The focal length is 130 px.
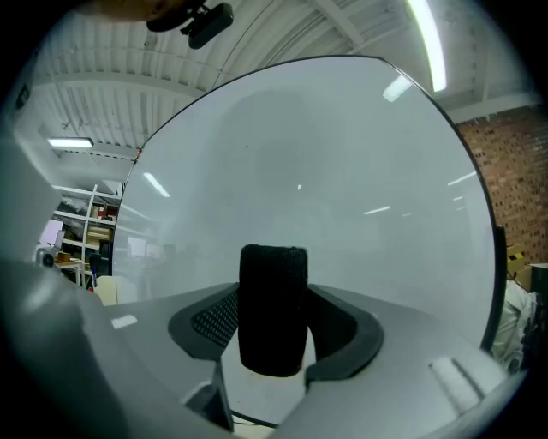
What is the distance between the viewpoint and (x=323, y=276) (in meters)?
0.127

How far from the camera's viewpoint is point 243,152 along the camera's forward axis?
0.202 metres

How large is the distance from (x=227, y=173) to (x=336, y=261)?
0.662 ft

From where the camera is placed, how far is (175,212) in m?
0.219

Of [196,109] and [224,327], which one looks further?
[196,109]

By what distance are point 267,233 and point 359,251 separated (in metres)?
0.107

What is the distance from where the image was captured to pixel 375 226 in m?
0.123

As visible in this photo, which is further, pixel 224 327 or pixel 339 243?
pixel 339 243

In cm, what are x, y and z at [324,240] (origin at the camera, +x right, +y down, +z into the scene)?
(5.5, 2.4, 13.6)

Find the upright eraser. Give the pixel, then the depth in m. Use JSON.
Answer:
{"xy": [271, 283], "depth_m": 0.096}

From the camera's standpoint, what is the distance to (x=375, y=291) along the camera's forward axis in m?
0.107

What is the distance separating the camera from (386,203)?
0.409 ft

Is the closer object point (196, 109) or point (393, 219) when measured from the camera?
point (393, 219)

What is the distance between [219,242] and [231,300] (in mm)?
103

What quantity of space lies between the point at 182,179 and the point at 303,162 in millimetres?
248

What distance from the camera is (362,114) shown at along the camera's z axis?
0.525 feet

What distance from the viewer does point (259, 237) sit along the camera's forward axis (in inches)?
6.22

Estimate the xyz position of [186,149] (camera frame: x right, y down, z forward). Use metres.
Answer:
(-0.228, -0.177, 0.270)
